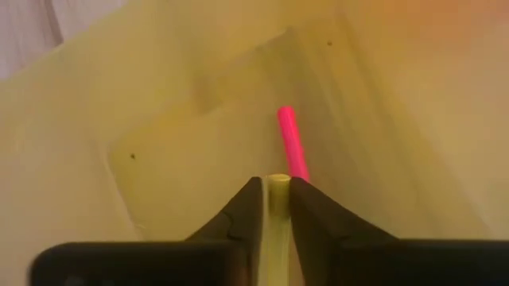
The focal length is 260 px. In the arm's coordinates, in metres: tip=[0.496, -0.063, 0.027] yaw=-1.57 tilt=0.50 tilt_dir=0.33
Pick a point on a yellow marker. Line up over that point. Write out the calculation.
Yellow marker: pixel (277, 191)
Spot straight below the gripper: (276, 187)
Gap right in the image ~ 0.000 m
Gap up in the image ~ -0.002 m
Image right, in the arm's axes = (cos(yaw), sin(yaw)) = (cos(-1.57), sin(-1.57)) = (0.001, -1.000)
Image up, in the arm's axes = (-sin(yaw), cos(yaw)) = (1.000, 0.001)
Move = gap right * image right + gap up * image up = 0.000 * (0.001, -1.000) + (-0.002) * (1.000, 0.001) = (-0.002, 0.000) m
Goal = tip + move = (0.496, -0.063) + (-0.002, 0.000) = (0.494, -0.063) m
Length of the move = sqrt((-0.002)**2 + 0.000**2) = 0.002 m
Lined up before the move (within 0.02 m)? 0.002 < 0.02, so yes
